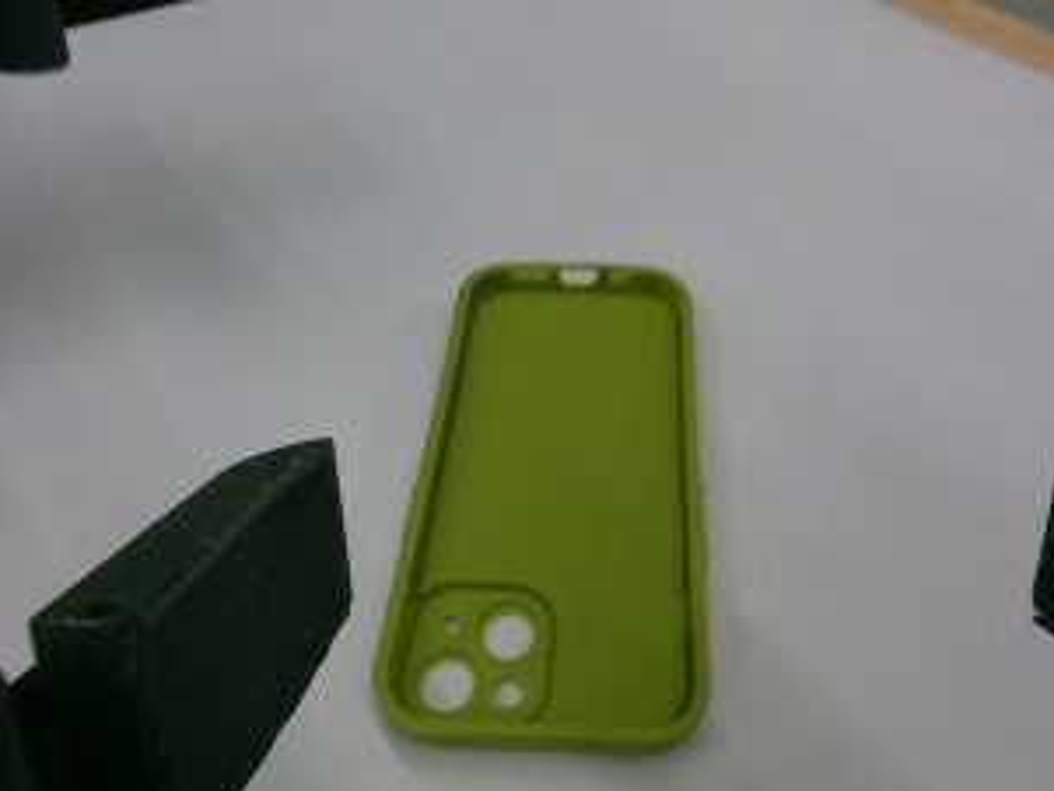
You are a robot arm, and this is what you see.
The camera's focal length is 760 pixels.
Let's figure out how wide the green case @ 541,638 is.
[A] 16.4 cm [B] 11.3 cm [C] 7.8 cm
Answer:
C
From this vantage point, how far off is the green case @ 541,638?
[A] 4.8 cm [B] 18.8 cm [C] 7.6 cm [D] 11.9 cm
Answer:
B
